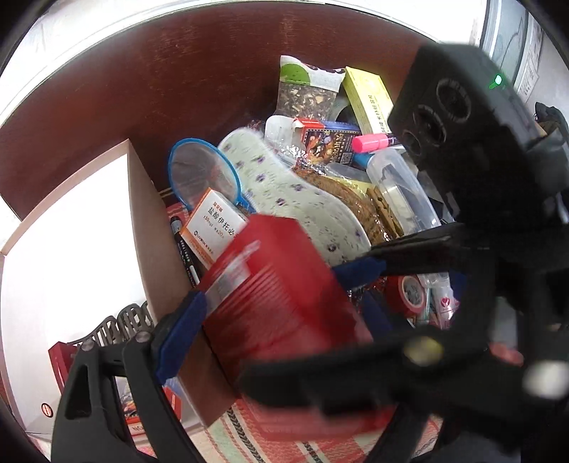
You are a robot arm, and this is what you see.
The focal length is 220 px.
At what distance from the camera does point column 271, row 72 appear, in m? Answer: Somewhere near 0.214 m.
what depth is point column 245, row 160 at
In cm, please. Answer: I'd estimate 23.4 cm.
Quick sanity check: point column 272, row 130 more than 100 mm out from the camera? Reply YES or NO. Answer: YES
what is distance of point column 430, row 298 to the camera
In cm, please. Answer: Close to 21.0 cm.
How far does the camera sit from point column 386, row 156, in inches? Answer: Somewhere near 9.9 in.
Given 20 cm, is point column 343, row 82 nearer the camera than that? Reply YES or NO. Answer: NO
